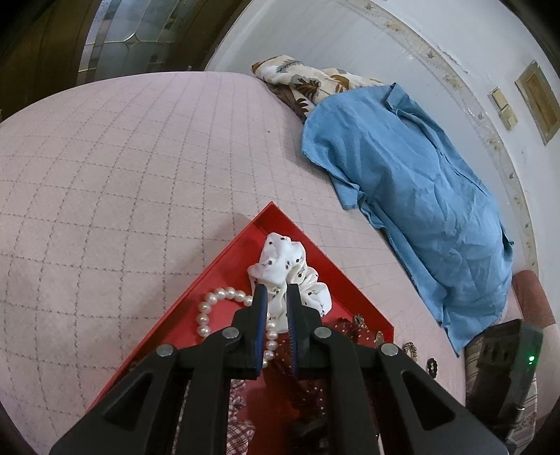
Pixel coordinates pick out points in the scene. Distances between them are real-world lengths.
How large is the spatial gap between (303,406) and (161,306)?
0.458 feet

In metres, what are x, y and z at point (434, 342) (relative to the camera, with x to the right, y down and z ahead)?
(0.410, 0.284, 0.402)

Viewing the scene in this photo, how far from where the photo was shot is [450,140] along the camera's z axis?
0.56m

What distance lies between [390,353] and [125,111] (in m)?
0.35

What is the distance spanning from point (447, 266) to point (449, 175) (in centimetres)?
29.6

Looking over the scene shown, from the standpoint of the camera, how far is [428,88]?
1.654ft

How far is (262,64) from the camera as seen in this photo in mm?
526

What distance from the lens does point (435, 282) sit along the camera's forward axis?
0.50 meters

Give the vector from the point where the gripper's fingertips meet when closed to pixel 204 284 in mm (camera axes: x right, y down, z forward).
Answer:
(-58, 5, 28)

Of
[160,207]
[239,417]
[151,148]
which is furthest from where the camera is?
[151,148]

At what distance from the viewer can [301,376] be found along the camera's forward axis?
6.6cm

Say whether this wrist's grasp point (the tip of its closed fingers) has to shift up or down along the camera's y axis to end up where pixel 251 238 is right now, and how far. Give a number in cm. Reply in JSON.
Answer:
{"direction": "up", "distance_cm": 3.1}

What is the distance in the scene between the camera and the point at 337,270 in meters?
0.23

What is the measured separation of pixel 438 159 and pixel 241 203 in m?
0.65

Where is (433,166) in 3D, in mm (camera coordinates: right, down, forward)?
(454, -199, 486)

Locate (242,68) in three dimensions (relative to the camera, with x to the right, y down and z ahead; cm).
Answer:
(-16.1, -74.8, 74.8)

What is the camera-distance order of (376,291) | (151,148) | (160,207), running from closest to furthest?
(160,207), (151,148), (376,291)

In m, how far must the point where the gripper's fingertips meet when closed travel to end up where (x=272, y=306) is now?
0.05

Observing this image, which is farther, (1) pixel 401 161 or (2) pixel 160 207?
(1) pixel 401 161

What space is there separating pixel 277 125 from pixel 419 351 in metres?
0.57

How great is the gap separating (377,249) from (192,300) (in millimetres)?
390

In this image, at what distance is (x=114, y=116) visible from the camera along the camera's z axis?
185 mm

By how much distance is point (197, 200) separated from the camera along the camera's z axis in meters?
0.21

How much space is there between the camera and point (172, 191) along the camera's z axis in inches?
7.57

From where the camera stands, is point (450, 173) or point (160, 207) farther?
point (450, 173)

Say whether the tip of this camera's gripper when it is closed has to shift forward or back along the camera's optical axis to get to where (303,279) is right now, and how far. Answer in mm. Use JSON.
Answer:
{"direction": "forward", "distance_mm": 74}

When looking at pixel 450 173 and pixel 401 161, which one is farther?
pixel 450 173
